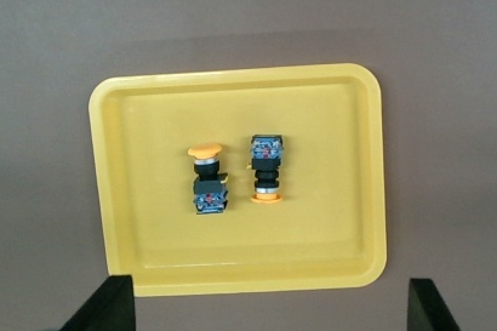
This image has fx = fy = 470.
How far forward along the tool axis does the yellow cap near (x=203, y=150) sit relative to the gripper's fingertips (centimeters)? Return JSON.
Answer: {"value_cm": 37.5}
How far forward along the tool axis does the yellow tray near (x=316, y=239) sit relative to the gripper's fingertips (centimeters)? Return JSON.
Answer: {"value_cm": 40.4}
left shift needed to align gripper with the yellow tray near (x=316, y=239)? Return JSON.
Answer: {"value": false}
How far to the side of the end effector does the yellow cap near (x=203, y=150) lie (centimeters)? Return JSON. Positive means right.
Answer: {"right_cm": -10.5}
